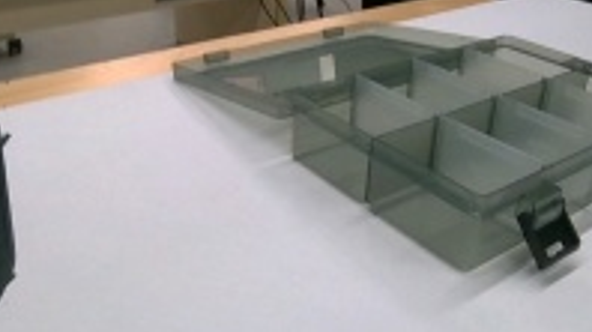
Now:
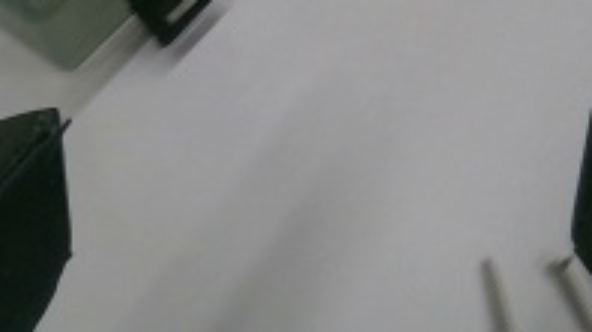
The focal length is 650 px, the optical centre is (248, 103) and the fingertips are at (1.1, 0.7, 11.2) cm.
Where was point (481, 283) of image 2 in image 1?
out of view
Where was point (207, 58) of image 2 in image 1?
[570, 290]
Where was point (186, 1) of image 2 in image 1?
[556, 246]
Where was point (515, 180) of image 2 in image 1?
out of view
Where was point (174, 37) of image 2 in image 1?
[547, 267]
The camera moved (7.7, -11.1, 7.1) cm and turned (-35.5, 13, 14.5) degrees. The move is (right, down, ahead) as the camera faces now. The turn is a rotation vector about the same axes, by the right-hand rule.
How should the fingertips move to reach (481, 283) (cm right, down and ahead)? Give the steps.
In image 1: out of view, so can't triangulate
Depth ~ 17.1 cm
Right of the camera = (x - centre x) * depth / focal length = (481 - 248) * 17.1 / 650 = 6.1 cm
Down from the camera = (y - centre y) * depth / focal length = (283 - 103) * 17.1 / 650 = 4.7 cm
From the fingertips = (right, down, depth) - fingertips = (6.1, 4.7, 17.1) - (1.1, 0.7, 11.2) = (5.0, 4.0, 5.9) cm
Would closing now pinch that exact spot? no
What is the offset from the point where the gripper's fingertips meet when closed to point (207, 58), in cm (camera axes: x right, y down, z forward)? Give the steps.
In image 1: (570, 290)
Lens distortion: small
Without the rotation = (570, 290) rotated by (35.5, -13, -14.5) degrees = (394, -190)
Shift in y = -190 - 58 = -248 px
Pixels from centre = -190 - 103 = -293 px
Depth = (focal length * move down - pixels from centre * move ahead) / shift = (650 * (-11.1) - (-293) * 7.1) / (-248) = (-7215 - (-2080.3)) / (-248) = -5134.7 / (-248) = 20.7 cm
Right of the camera = (x - centre x) * depth / focal length = (207 - 248) * 20.7 / 650 = -1.3 cm
Down from the camera = (y - centre y) * depth / focal length = (58 - 103) * 20.7 / 650 = -1.4 cm
From the fingertips = (right, down, depth) - fingertips = (-1.3, -1.4, 20.7) - (1.1, 0.7, 11.2) = (-2.4, -2.1, 9.5) cm
Would closing now pinch that exact spot? no
